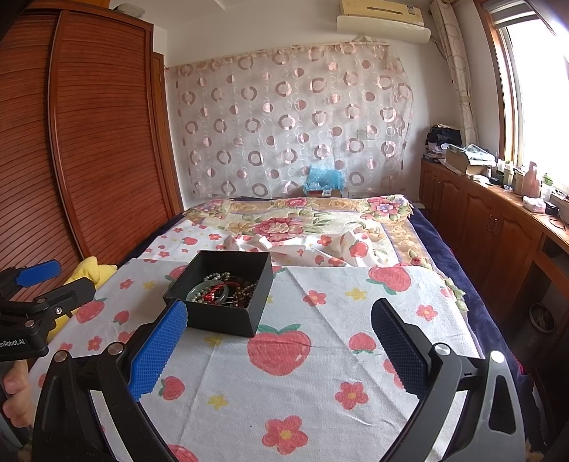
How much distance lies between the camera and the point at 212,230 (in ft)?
3.899

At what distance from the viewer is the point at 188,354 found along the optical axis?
246mm

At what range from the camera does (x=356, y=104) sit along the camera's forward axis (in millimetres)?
1725

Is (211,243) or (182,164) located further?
(182,164)

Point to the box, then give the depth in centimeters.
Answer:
(221, 321), 26.6 centimeters

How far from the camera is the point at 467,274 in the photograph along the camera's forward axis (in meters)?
1.161

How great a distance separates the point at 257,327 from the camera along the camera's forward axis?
28.8 centimetres

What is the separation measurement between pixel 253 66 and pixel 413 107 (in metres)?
1.520

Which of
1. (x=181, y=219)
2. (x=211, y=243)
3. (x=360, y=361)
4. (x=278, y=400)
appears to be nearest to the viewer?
(x=278, y=400)

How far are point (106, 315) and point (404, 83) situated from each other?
2419 millimetres

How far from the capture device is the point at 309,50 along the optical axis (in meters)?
1.551

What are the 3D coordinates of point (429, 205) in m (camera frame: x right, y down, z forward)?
(1.328, -0.240, 1.771)

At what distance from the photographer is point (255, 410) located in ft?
0.589

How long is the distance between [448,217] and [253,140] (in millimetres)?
1821

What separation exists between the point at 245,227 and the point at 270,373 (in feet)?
3.426

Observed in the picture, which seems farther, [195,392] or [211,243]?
[211,243]

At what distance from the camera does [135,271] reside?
16.78 inches

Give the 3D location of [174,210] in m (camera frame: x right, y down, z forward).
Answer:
(-0.726, -0.139, 1.373)
